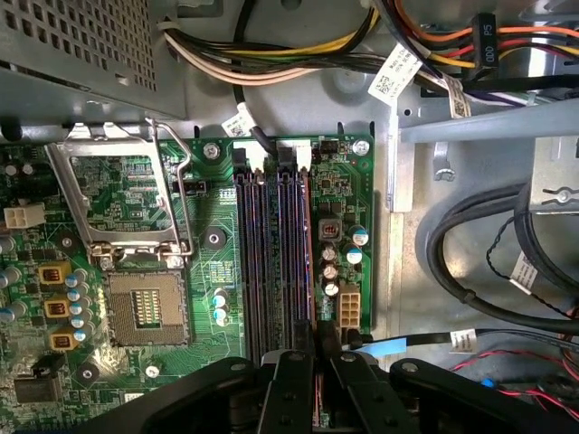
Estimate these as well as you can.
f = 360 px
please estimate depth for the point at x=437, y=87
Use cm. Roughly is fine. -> 16 cm
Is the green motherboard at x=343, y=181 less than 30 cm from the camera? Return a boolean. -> true
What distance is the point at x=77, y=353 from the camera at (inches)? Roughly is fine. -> 8 in
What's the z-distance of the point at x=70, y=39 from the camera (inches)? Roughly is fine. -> 3 in
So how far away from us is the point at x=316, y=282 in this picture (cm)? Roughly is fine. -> 18 cm
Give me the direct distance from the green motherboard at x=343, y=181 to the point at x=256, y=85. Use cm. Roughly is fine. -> 6 cm
